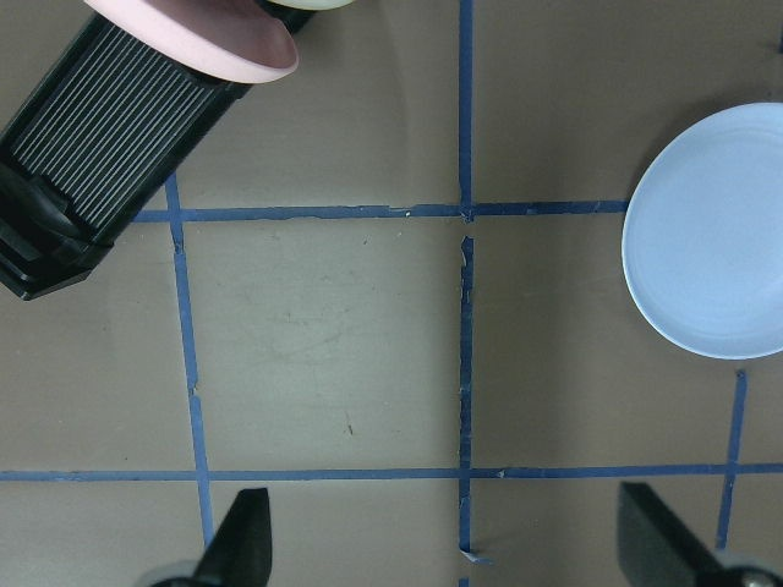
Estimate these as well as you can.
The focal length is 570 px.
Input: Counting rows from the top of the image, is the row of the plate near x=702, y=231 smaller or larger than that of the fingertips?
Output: smaller
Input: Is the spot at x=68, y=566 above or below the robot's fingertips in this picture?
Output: below
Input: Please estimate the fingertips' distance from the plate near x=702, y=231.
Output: roughly 39.9 cm
